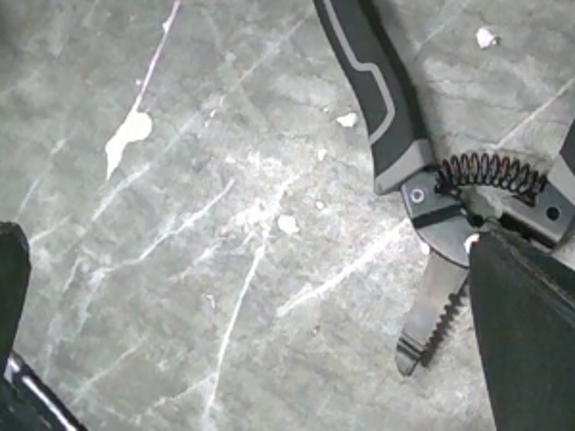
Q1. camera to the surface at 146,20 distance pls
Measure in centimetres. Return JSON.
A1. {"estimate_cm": 32.5}

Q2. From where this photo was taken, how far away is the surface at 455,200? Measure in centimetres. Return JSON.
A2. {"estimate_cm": 25.4}

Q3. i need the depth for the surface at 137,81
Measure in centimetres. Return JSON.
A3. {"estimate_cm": 33.0}

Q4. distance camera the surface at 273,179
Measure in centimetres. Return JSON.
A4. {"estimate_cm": 29.9}

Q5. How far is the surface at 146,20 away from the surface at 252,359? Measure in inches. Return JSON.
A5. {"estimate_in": 5.4}

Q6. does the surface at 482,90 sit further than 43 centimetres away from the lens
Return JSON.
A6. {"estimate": false}

